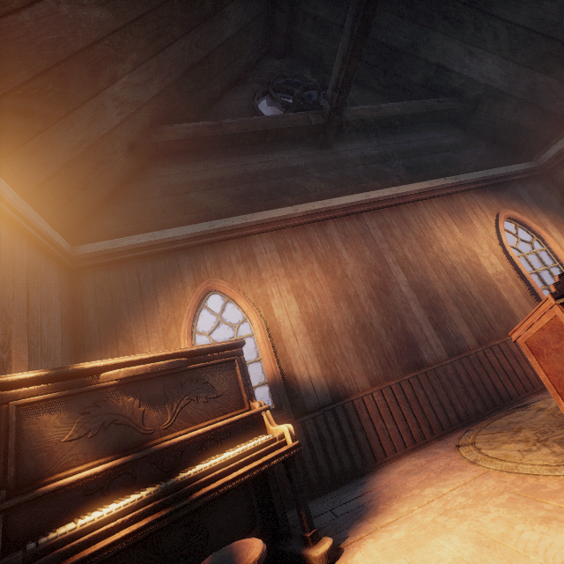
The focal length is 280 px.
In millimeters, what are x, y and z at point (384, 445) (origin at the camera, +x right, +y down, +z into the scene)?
(1347, 2146, 3701)

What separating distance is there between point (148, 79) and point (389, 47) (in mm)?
5270

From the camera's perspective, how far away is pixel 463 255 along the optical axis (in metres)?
5.25

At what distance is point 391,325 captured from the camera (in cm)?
447

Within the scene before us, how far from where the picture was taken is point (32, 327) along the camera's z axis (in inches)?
119

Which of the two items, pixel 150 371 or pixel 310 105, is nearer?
pixel 150 371

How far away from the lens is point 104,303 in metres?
4.04

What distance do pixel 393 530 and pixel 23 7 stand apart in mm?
5629

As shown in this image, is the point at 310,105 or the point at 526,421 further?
the point at 310,105

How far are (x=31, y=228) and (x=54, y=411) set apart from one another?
245cm

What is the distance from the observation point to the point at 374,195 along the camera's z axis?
5465 mm

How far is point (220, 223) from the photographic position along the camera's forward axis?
4.74 meters

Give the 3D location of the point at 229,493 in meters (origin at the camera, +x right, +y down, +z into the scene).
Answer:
(-0.43, 1.74, 2.31)

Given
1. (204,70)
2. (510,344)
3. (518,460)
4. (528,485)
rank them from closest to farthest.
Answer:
(528,485), (518,460), (510,344), (204,70)

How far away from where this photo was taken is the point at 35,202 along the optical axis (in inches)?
145

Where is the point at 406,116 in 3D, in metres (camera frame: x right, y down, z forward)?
(2.66, -3.52, 6.02)

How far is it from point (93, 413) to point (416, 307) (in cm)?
447

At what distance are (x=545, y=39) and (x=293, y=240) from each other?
5.96 m

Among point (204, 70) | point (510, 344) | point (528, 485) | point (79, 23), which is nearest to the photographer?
point (528, 485)

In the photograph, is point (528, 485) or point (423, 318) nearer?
point (528, 485)

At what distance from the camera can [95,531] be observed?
1490 millimetres

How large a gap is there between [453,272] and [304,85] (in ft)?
17.8

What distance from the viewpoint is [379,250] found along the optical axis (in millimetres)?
5043
